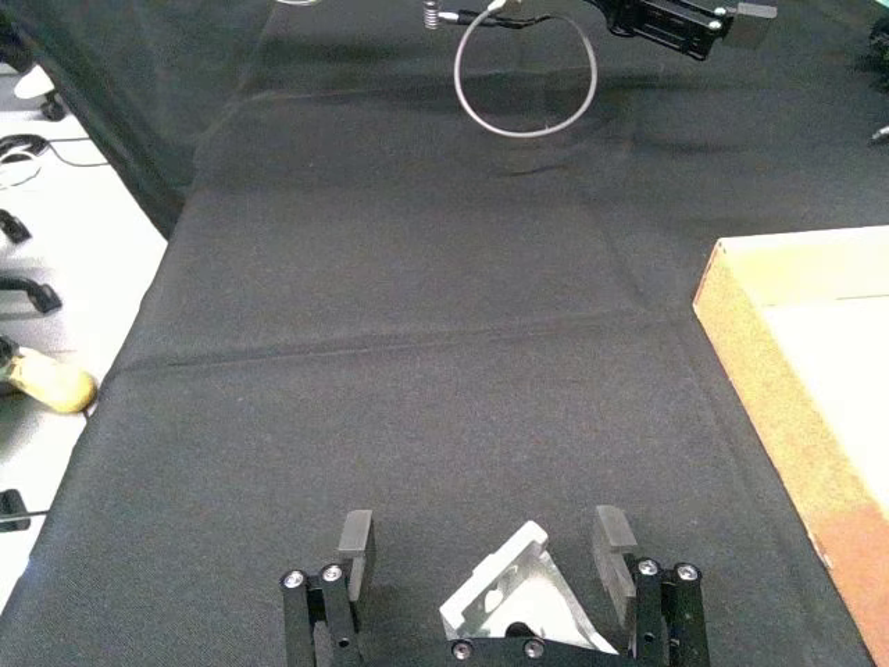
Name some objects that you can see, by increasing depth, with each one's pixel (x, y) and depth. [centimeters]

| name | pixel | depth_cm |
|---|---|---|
| silver metal bracket | [520, 582] | 16.7 |
| cardboard box | [798, 324] | 25.2 |
| yellow handle tool | [64, 388] | 108.4 |

